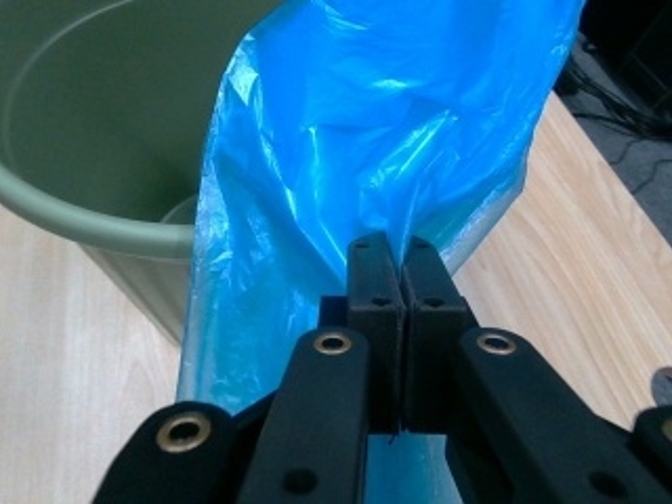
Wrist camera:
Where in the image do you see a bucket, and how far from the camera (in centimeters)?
(55, 116), 23.9 cm
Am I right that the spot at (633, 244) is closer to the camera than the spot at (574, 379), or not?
nope
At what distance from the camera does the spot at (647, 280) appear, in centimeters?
The camera is 39.8 cm from the spot at (647, 280).
